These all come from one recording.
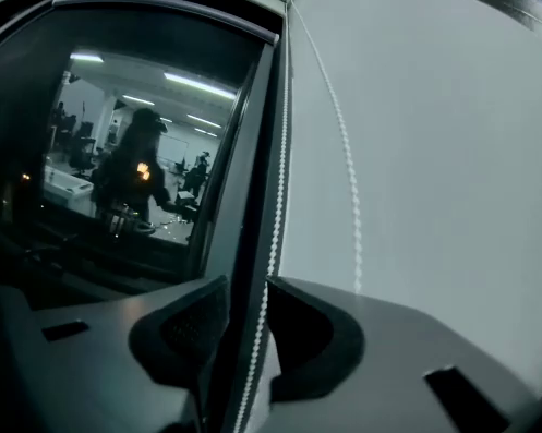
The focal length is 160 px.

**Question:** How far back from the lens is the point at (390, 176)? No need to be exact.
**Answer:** 9 cm

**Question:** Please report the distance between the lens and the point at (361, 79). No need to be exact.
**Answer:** 12 cm

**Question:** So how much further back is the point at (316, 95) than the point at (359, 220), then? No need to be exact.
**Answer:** 7 cm

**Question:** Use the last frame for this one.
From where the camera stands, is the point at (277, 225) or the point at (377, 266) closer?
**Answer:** The point at (377, 266)

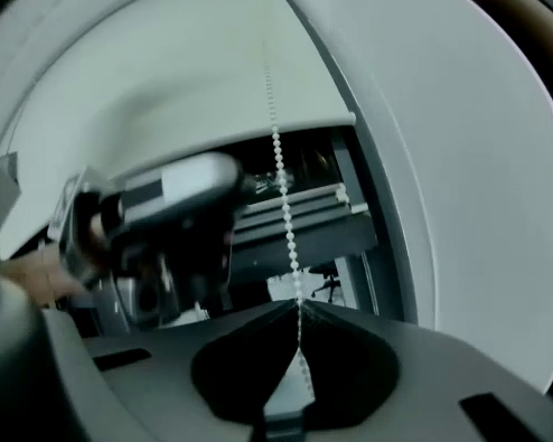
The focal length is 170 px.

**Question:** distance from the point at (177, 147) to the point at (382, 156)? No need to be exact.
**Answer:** 35 cm

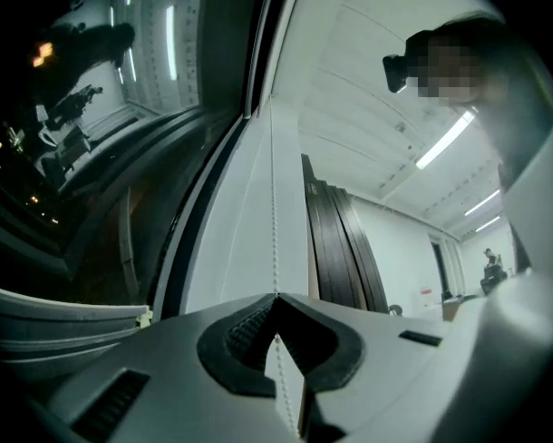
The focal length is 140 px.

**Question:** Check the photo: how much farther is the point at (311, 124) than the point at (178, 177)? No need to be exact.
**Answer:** 113 cm

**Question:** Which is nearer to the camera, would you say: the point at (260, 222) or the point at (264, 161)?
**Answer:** The point at (260, 222)

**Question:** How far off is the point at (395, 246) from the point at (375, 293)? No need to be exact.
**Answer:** 222 cm

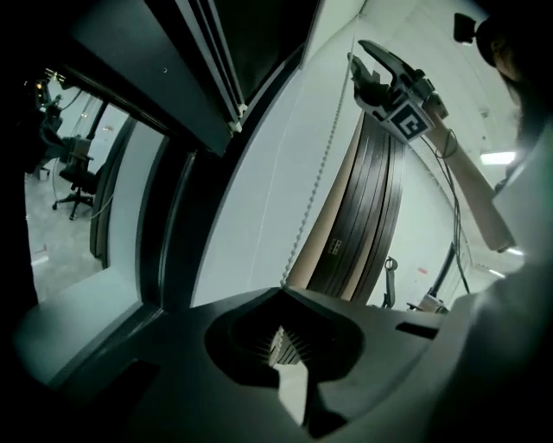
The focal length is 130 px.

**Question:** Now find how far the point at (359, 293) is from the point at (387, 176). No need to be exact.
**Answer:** 65 cm

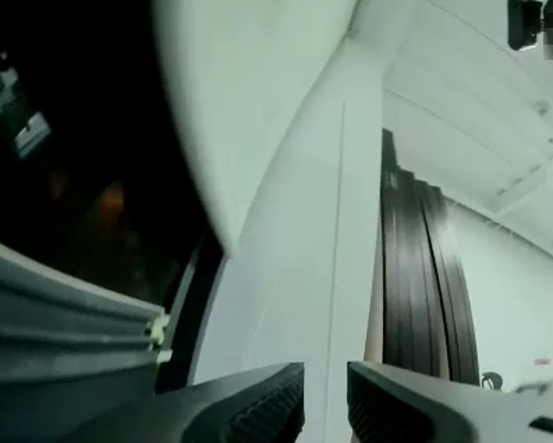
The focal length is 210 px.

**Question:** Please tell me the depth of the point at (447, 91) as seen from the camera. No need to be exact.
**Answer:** 113 cm

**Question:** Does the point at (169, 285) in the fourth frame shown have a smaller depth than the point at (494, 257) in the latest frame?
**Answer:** Yes

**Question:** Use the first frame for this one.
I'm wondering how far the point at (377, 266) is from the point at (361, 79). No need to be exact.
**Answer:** 16 cm

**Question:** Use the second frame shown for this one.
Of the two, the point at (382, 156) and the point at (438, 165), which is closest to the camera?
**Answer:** The point at (438, 165)

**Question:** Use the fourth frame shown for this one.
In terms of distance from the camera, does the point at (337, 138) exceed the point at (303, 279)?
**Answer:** No

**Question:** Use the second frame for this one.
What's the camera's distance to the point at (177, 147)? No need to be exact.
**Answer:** 26 cm

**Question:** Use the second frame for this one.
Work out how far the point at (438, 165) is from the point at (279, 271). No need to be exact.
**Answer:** 28 cm

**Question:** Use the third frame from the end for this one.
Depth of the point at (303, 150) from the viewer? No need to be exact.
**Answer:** 166 cm

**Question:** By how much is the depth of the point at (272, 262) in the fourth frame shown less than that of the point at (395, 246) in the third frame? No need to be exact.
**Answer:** 159 cm

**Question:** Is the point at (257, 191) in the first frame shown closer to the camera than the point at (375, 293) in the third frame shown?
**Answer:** Yes

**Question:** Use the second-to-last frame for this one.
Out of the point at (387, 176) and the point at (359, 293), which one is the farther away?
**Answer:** The point at (359, 293)

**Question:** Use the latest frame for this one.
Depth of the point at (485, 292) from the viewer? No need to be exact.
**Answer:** 136 cm

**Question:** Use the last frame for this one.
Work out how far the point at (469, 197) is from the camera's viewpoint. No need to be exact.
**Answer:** 174 cm

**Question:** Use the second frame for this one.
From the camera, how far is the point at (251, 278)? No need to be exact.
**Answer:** 29 cm

